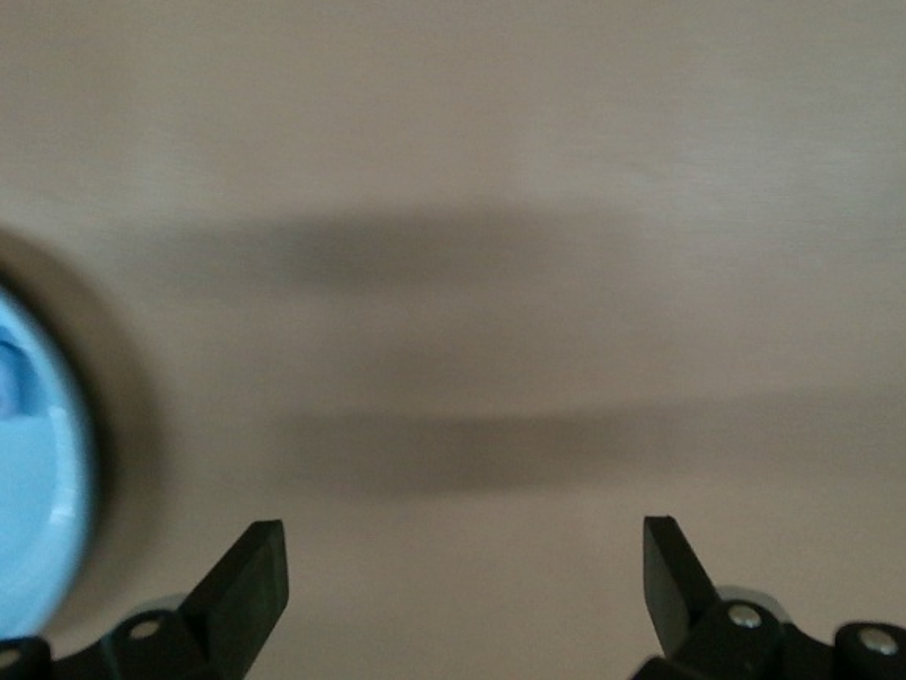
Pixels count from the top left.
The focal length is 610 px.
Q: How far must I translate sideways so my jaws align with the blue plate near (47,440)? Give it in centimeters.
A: Left: 18.2cm.
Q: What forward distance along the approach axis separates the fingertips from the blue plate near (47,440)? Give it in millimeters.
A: 91mm.
